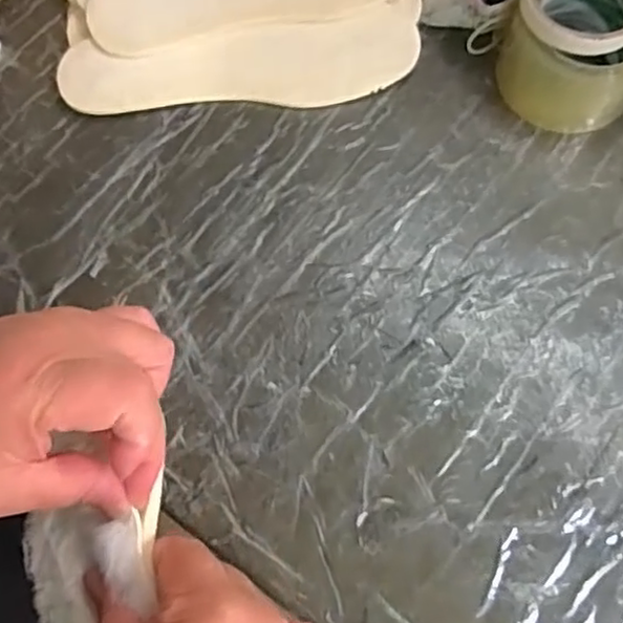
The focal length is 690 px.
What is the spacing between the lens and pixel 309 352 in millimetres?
477

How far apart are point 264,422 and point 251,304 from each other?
83 mm

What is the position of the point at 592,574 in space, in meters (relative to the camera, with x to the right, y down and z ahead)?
(0.170, 0.159, 0.432)

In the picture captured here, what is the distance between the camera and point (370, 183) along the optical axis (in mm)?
518

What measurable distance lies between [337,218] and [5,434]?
1.044 ft

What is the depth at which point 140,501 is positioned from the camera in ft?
0.935

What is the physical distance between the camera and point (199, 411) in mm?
462

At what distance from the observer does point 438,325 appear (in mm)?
483

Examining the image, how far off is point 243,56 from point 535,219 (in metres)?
0.255

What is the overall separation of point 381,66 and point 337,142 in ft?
0.231

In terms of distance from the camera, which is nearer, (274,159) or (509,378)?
(509,378)

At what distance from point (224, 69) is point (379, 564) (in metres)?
0.375

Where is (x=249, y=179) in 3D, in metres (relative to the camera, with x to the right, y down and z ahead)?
(-0.047, -0.099, 0.518)

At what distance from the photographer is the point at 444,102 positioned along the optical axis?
540 mm

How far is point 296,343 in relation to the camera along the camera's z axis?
0.479 m

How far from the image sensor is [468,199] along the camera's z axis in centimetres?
51.2

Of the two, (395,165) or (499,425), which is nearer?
(499,425)

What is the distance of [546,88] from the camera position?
19.40 inches

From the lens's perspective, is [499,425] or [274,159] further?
[274,159]

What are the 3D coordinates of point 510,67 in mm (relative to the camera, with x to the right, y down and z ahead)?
(151, -186, 527)

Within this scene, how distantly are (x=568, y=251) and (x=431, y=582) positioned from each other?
245 millimetres
